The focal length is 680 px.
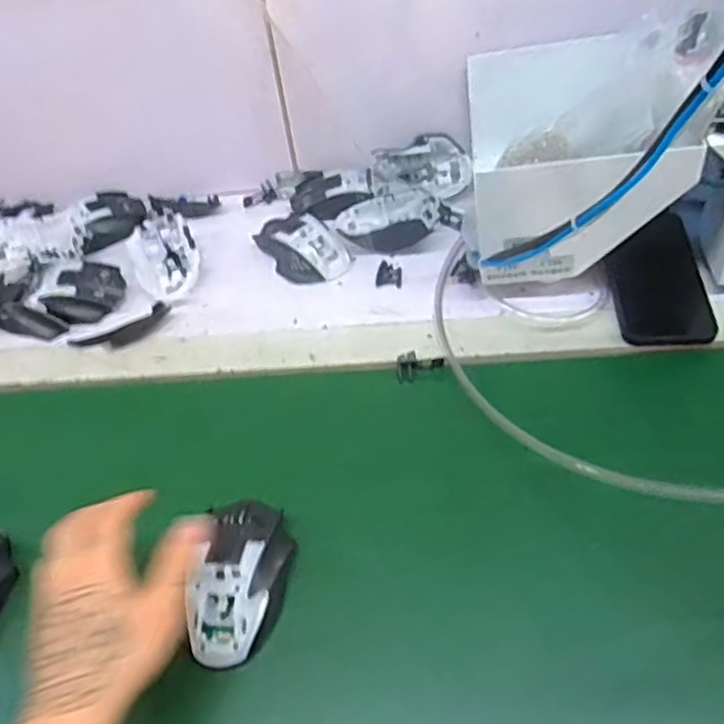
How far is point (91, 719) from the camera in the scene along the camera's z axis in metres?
0.35

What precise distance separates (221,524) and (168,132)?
0.49 m

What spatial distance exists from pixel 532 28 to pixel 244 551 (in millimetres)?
566

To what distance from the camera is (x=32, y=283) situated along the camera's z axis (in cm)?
70.5

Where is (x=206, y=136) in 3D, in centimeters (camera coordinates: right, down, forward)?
(-17.9, -26.0, 78.0)

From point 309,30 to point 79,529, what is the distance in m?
0.52

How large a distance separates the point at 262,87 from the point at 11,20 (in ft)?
0.86

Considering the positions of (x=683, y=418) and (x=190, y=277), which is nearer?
(x=683, y=418)

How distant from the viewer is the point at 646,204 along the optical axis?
22.33 inches

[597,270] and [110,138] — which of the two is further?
[110,138]

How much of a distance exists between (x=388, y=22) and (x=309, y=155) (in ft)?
0.55

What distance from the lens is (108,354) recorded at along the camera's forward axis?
25.97 inches

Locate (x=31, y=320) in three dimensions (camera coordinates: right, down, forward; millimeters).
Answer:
(-338, -42, 688)

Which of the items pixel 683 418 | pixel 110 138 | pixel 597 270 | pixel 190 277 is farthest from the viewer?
pixel 110 138

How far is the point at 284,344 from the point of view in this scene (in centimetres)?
64.7

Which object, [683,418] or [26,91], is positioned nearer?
[683,418]

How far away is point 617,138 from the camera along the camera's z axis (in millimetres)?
567

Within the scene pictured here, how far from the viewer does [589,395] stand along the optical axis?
61.6 cm

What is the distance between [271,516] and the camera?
0.51m

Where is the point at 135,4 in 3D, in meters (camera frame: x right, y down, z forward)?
(-0.226, -0.357, 0.676)

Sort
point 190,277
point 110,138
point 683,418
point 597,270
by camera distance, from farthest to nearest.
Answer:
point 110,138, point 190,277, point 597,270, point 683,418

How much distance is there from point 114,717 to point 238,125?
0.61 metres

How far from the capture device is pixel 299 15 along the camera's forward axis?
66.3 cm
